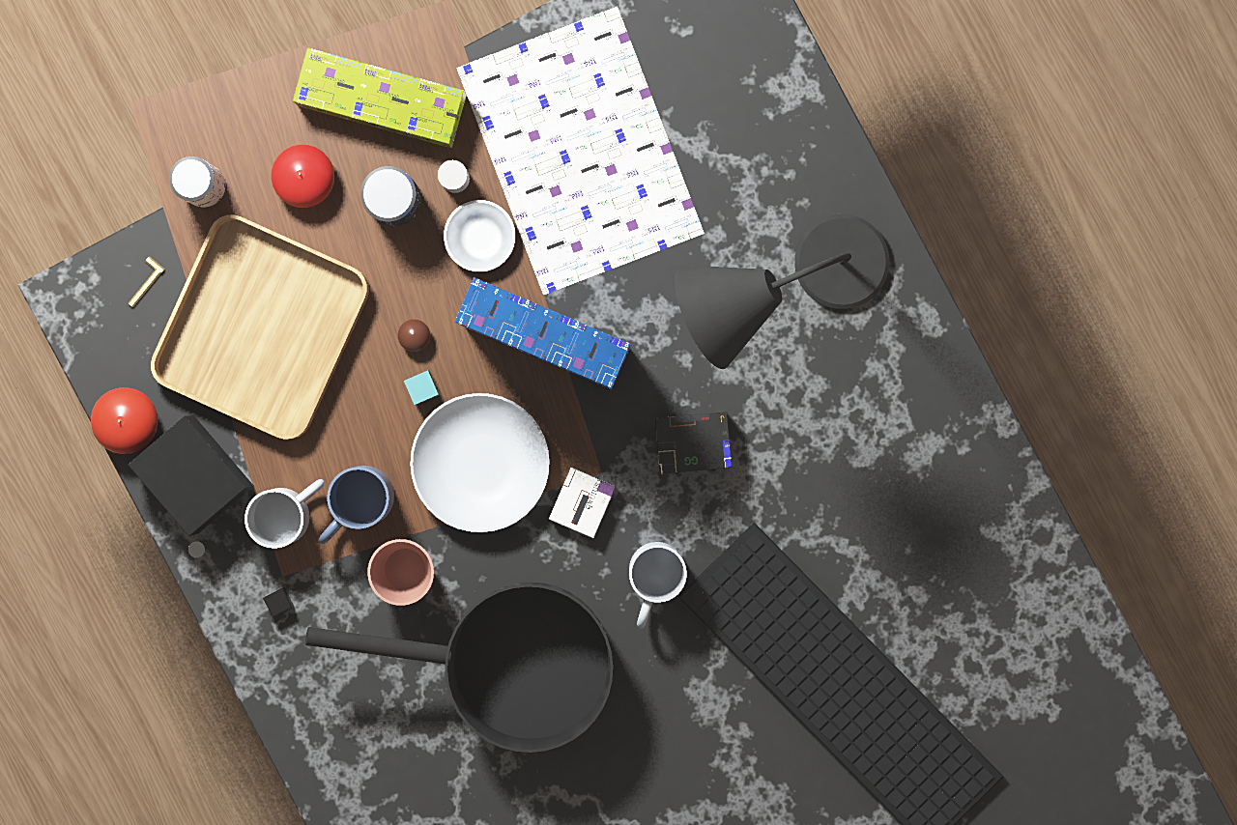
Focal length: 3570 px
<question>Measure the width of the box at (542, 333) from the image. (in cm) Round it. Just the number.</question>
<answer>6</answer>
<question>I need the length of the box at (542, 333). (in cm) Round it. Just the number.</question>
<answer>19</answer>
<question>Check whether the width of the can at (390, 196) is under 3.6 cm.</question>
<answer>No</answer>
